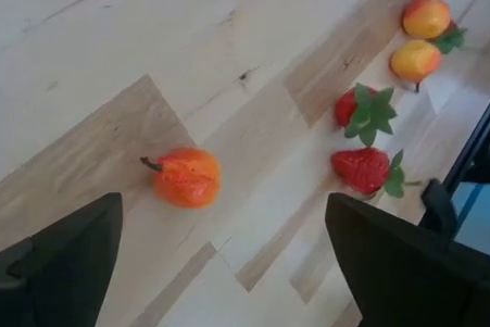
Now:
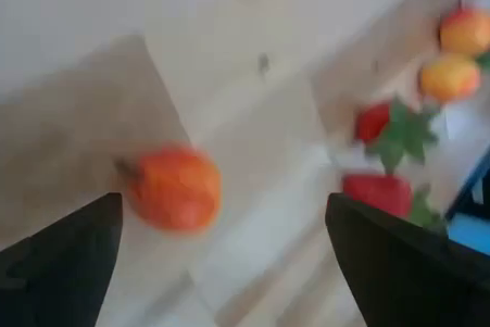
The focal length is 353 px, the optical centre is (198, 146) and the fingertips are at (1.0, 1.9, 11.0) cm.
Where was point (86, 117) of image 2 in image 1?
[118, 137]
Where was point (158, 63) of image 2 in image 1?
[163, 92]
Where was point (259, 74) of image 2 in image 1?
[241, 86]
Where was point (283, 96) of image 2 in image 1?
[264, 99]
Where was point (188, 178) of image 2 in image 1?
[194, 168]
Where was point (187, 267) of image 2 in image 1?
[207, 237]
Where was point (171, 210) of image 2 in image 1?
[185, 193]
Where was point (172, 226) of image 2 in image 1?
[188, 205]
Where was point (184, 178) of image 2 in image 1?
[190, 168]
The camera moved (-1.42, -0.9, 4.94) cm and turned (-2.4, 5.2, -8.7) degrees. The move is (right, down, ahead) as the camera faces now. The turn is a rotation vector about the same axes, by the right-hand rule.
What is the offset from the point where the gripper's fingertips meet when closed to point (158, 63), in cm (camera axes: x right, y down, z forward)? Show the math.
Same point in image 1: (163, 92)
Lens distortion: small
Corrected for the turn = (163, 92) rotated by (2.4, -5.2, 8.7) degrees = (140, 69)
Parallax in x = 140 − 158 = -18 px
Pixels from centre = 140 − 198 = -58 px
Depth = (focal length × move right − pixels from centre × move ahead) / parallax = (353 × (-1.42) − (-58) × 4.94) / (-18) = (-501.26 − (-286.52)) / (-18) = -214.74 / (-18) = 11.9 cm
Right of the camera = (x − centre x) × depth / focal length = (158 − 198) × 11.9 / 353 = -1.3 cm
Down from the camera = (y − centre y) × depth / focal length = (63 − 146) × 11.9 / 353 = -2.8 cm
Offset = (right, down, depth) − fingertips = (-1.3, -2.8, 11.9) − (1.0, 1.9, 11.0) = (-2.3, -4.7, 0.9) cm
Between the fingers? no
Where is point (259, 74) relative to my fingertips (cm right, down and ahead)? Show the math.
Same point in image 1: (241, 86)
Lens distortion: small
Corrected for the turn = (241, 86) rotated by (2.4, -5.2, 8.7) degrees = (219, 76)
Parallax in x = 219 − 259 = -40 px
Pixels from centre = 219 − 198 = 21 px
Depth = (focal length × move right − pixels from centre × move ahead) / parallax = (353 × (-1.42) − 21 × 4.94) / (-40) = (-501.26 − 103.74) / (-40) = -605 / (-40) = 15.1 cm
Right of the camera = (x − centre x) × depth / focal length = (259 − 198) × 15.1 / 353 = 2.6 cm
Down from the camera = (y − centre y) × depth / focal length = (74 − 146) × 15.1 / 353 = -3.1 cm
Offset = (right, down, depth) − fingertips = (2.6, -3.1, 15.1) − (1.0, 1.9, 11.0) = (1.6, -5.0, 4.1) cm
Between the fingers? no
